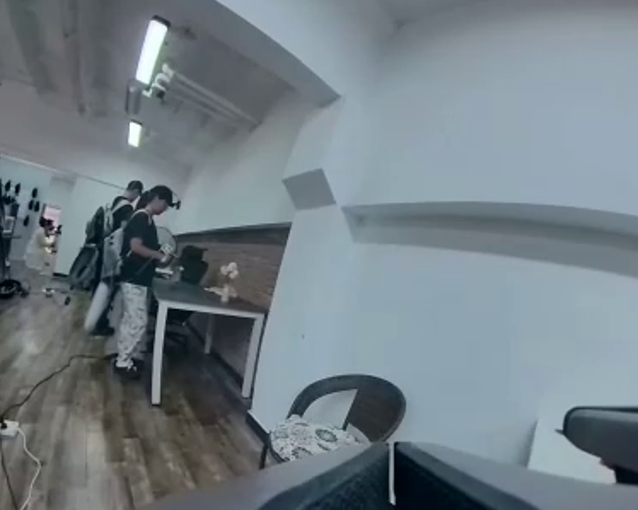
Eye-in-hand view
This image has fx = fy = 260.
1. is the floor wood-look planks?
yes, it is
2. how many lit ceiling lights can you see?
two
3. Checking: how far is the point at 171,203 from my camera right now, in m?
Around 2.33 m.
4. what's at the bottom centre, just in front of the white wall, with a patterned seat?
a chair
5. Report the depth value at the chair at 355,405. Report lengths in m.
Around 1.09 m.
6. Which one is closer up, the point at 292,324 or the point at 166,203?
The point at 292,324.
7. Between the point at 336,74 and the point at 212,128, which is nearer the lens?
The point at 336,74.
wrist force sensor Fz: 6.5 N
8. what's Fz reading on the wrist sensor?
6.5 N
